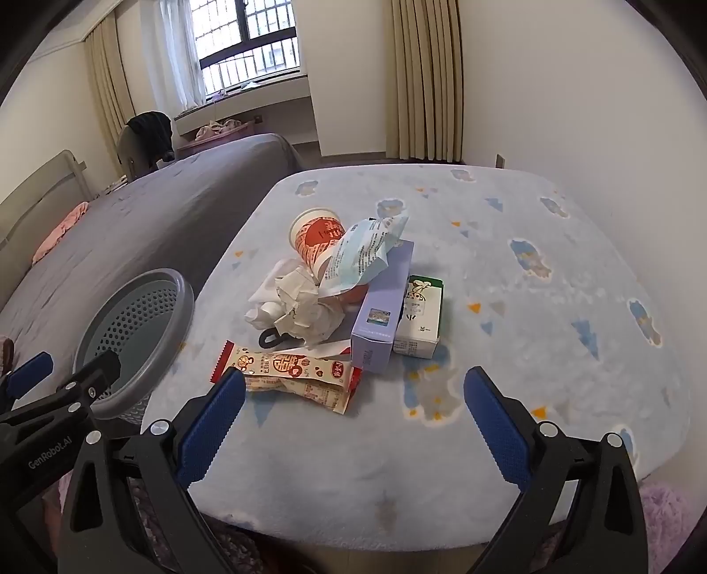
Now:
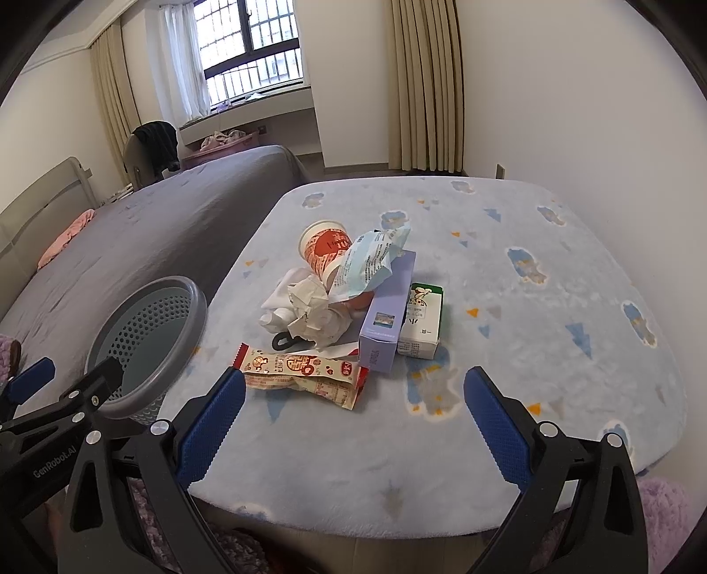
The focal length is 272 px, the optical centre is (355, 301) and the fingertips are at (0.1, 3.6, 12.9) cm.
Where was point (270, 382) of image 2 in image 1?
[256, 383]
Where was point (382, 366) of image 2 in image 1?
[376, 366]
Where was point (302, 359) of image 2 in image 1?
[290, 358]
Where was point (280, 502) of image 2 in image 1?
[268, 512]
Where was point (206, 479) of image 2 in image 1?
[205, 480]
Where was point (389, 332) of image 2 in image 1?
[384, 330]
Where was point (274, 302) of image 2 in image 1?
[262, 296]
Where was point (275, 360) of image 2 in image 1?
[261, 360]
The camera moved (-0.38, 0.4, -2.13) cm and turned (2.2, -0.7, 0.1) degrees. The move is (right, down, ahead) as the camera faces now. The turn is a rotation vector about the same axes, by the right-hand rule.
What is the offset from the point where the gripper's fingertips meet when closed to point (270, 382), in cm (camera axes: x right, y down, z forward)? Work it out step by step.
Same point in image 1: (256, 383)
Lens distortion: too large to triangulate
Depth by eye ≈ 23.3 cm
Right of the camera ≈ -7.8 cm
Down from the camera ≈ 7.4 cm
Offset = (right, down, depth) - fingertips = (-7.8, 7.4, 23.3) - (0.1, 3.6, 12.9) = (-7.9, 3.8, 10.4) cm
Is that point where the fingertips would close? no
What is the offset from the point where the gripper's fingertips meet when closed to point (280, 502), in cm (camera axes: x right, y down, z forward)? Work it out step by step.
Same point in image 1: (268, 512)
Lens distortion: too large to triangulate
Depth by eye ≈ 17.3 cm
Right of the camera ≈ -6.2 cm
Down from the camera ≈ 16.6 cm
Offset = (right, down, depth) - fingertips = (-6.2, 16.6, 17.3) - (0.1, 3.6, 12.9) = (-6.3, 13.0, 4.4) cm
Is that point where the fingertips would close? no
